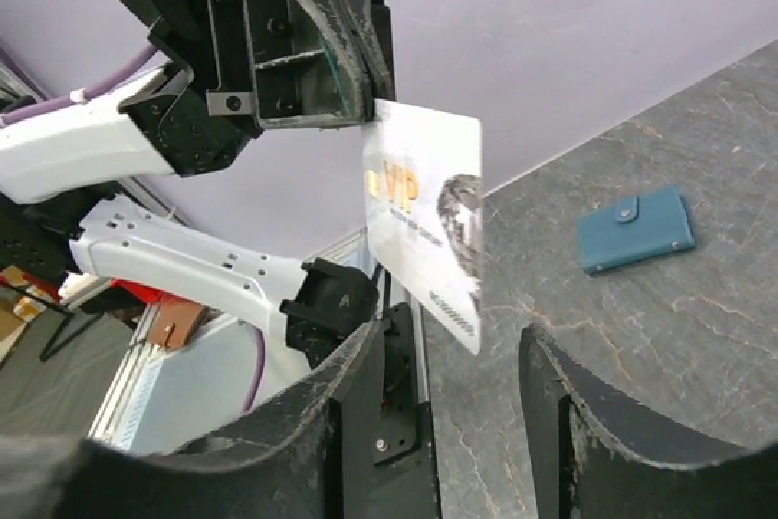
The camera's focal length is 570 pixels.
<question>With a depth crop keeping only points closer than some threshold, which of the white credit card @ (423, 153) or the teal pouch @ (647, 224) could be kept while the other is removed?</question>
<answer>the white credit card</answer>
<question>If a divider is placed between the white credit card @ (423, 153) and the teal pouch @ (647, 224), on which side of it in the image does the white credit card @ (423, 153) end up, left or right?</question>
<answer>left</answer>
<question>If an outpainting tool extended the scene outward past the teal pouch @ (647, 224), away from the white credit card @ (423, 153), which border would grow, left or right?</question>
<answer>right</answer>
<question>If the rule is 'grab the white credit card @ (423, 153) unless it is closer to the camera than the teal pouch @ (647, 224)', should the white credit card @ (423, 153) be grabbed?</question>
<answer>no</answer>
